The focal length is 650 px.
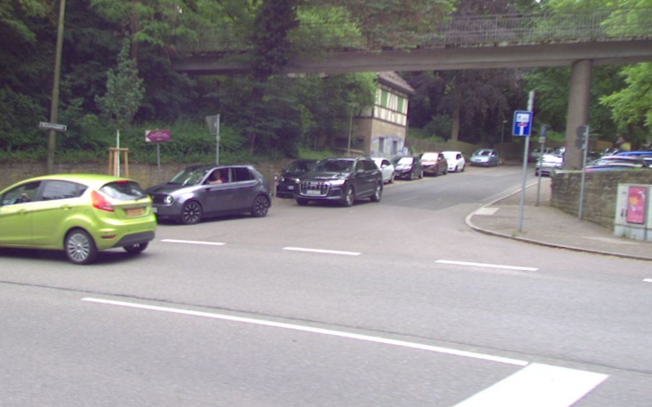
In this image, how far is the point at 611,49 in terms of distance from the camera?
3133 centimetres

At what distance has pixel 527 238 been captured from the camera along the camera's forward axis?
16269mm

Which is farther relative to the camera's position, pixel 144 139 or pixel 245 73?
pixel 245 73

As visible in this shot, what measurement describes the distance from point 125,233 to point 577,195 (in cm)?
1791

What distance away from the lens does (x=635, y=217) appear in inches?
690

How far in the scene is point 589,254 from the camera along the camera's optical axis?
13310mm

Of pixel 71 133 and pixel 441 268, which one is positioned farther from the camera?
pixel 71 133

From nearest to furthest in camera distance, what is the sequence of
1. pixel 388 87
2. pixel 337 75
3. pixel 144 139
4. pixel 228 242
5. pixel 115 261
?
1. pixel 115 261
2. pixel 228 242
3. pixel 144 139
4. pixel 337 75
5. pixel 388 87

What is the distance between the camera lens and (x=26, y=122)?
2291 cm

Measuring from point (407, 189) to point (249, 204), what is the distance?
58.4 feet

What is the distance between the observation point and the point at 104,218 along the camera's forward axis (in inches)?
389

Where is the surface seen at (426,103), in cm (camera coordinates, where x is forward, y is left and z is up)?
(6956, -1008, 1011)

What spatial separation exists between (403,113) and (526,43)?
19.2 meters

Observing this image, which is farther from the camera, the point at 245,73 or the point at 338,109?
the point at 338,109

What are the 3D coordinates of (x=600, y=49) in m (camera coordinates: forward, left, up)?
(31.35, -12.09, 6.71)

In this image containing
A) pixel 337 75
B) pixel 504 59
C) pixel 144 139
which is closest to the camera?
pixel 144 139

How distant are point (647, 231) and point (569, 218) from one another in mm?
5438

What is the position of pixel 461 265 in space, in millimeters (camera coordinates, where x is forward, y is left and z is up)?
(10511, -2036, -923)

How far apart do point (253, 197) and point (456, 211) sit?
386 inches

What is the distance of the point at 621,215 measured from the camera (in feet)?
59.3

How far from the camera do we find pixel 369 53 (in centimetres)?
2585

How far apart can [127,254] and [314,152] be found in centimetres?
2944

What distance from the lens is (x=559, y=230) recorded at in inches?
756
